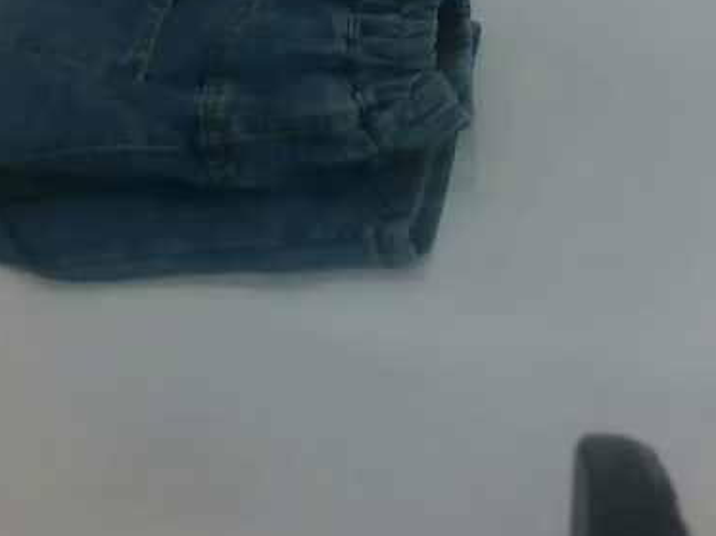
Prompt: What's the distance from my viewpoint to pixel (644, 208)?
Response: 571 millimetres

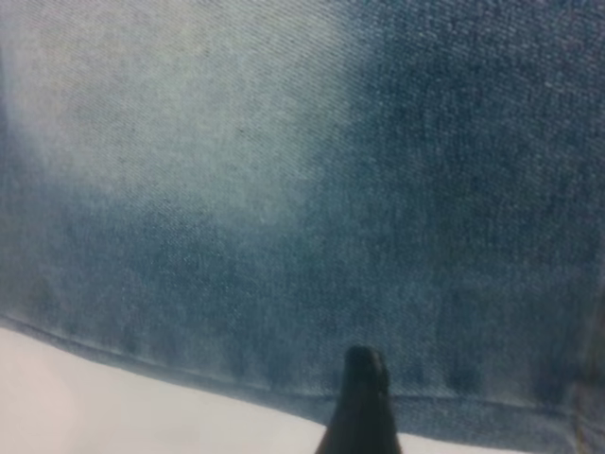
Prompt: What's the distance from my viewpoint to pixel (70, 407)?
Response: 263 millimetres

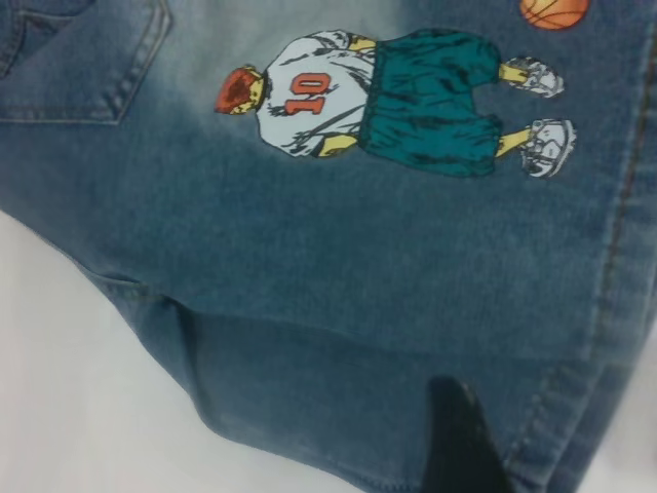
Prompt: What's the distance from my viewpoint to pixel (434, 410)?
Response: 113 millimetres

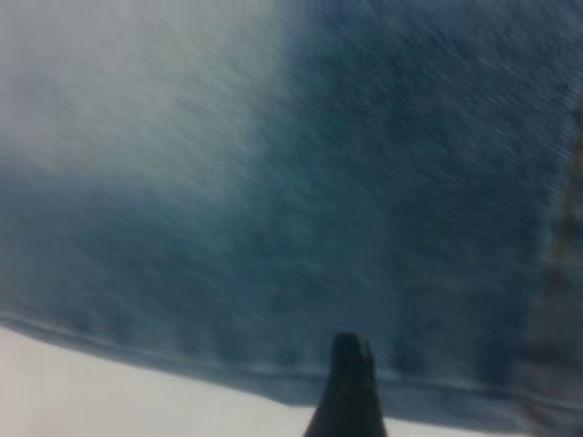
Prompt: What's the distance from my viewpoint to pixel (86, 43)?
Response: 159 millimetres

